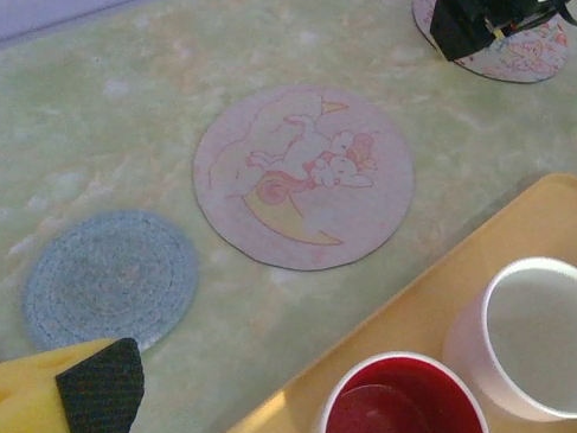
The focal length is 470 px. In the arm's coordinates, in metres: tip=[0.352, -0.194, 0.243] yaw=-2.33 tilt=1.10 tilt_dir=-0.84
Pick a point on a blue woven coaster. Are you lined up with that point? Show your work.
Blue woven coaster: at (111, 277)
Spot straight below the gripper: (314, 425)
Offset right in the image ≈ -0.138 m
Offset up in the image ≈ 0.090 m
Image right, in the arm's axes = (cos(yaw), sin(yaw)) = (cos(-2.33), sin(-2.33)) = (-0.688, -0.725)
Image up, in the arm's axes = (-sin(yaw), cos(yaw)) = (0.725, -0.688)
Move = offset right · image right + offset up · image up = -0.138 · (-0.688, -0.725) + 0.090 · (0.725, -0.688) = (0.160, 0.038) m
Target = tip + move = (0.352, -0.194) + (0.160, 0.038) = (0.512, -0.156) m
Distance to move = √(0.160² + 0.038²) = 0.164 m
Lined up (within 0.02 m)? 0.164 ≥ 0.02, so no
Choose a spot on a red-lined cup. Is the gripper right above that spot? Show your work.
Red-lined cup: at (401, 416)
Spot straight below the gripper: (314, 425)
Offset right in the image ≈ 0.058 m
Offset up in the image ≈ 0.013 m
Image right, in the arm's axes = (cos(yaw), sin(yaw)) = (cos(-2.33), sin(-2.33)) = (-0.688, -0.725)
Image up, in the arm's axes = (-sin(yaw), cos(yaw)) = (0.725, -0.688)
Move = offset right · image right + offset up · image up = 0.058 · (-0.688, -0.725) + 0.013 · (0.725, -0.688) = (-0.030, -0.051) m
Target = tip + move = (0.352, -0.194) + (-0.030, -0.051) = (0.322, -0.245) m
Distance to move = √((-0.030)² + (-0.051)²) = 0.059 m
Lined up (within 0.02 m)? 0.059 ≥ 0.02, so no
